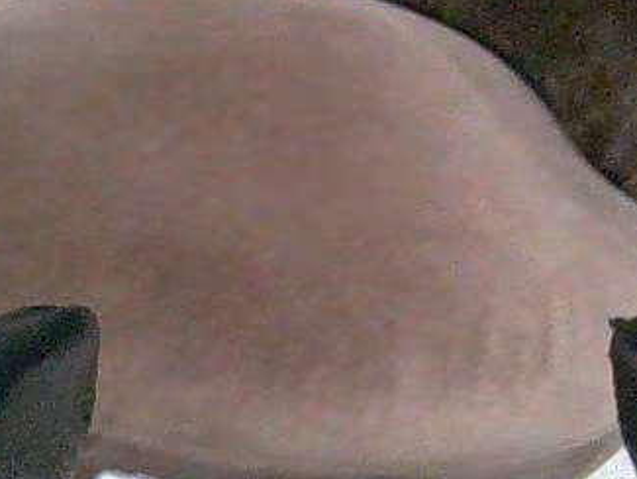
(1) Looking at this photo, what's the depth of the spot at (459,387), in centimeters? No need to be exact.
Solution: 49 cm
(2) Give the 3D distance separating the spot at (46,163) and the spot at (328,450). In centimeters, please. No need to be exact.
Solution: 26 cm
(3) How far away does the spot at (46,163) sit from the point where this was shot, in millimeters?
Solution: 512 mm
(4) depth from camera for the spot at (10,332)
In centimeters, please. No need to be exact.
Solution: 9 cm
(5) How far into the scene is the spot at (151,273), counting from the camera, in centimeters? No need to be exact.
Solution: 48 cm
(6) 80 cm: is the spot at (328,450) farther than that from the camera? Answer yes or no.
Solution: no
